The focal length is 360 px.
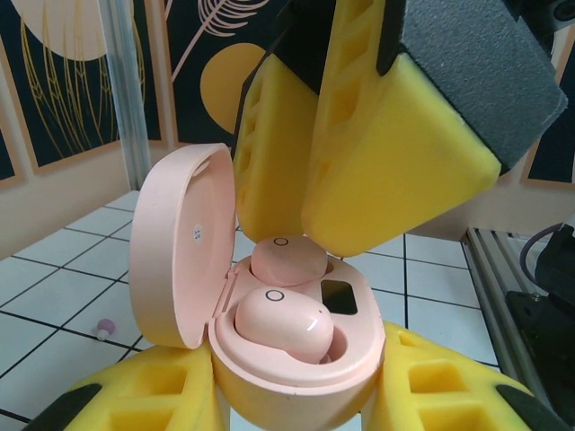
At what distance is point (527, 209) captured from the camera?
2.147 feet

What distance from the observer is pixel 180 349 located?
0.239 ft

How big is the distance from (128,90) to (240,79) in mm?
249

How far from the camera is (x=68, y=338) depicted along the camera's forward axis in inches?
15.99

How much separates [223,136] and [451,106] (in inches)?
28.69

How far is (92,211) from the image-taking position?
72.5 centimetres

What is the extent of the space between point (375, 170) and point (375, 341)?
3.5 cm

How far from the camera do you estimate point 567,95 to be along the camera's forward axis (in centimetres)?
55.9

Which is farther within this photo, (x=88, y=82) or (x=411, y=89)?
(x=88, y=82)

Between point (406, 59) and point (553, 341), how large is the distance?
466mm

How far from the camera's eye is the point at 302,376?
6.4 cm

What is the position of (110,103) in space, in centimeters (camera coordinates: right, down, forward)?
(-36.7, -23.8, 73.7)

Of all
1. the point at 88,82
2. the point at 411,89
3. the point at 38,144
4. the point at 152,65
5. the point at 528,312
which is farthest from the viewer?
the point at 152,65

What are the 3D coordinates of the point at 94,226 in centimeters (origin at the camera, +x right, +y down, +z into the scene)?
(-35.1, 1.7, 64.9)

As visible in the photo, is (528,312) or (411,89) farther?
(528,312)

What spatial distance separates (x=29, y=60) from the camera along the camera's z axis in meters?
0.56

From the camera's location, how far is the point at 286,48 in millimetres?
117

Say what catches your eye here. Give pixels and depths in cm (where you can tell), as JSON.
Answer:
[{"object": "small dark glossy window", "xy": [338, 297]}, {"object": "pale pink charging case", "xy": [297, 369], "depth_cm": 6.5}]
